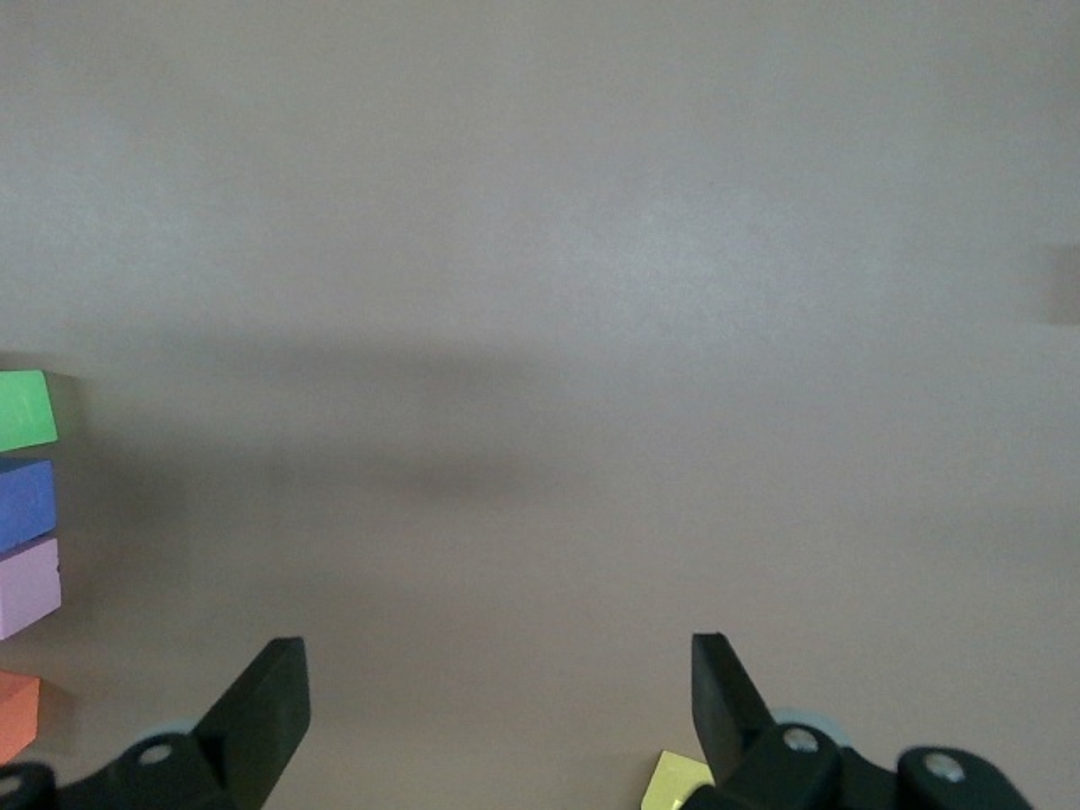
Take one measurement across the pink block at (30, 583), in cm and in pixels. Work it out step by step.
True size ≈ 6.6 cm
Endpoints: (30, 542), (30, 623)
Size in pixels = 623 - 542 = 81 px
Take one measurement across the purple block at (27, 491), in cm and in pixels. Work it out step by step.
True size ≈ 6.5 cm
Endpoints: (27, 459), (27, 540)
Size in pixels = 540 - 459 = 81 px
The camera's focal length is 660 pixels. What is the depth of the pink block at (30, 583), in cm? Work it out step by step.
Distance from the camera = focal length * true size / size in pixels = 660 * 6.6 / 81 = 53.8 cm
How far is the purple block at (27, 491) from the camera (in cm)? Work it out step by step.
Distance from the camera = focal length * true size / size in pixels = 660 * 6.5 / 81 = 53.0 cm
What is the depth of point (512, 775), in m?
0.568
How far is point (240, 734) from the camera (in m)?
0.116
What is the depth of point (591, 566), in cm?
53.6
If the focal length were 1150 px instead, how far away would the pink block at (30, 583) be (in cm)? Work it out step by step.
Distance from the camera = focal length * true size / size in pixels = 1150 * 6.6 / 81 = 93.7 cm
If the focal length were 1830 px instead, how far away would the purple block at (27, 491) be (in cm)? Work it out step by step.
Distance from the camera = focal length * true size / size in pixels = 1830 * 6.5 / 81 = 146.9 cm
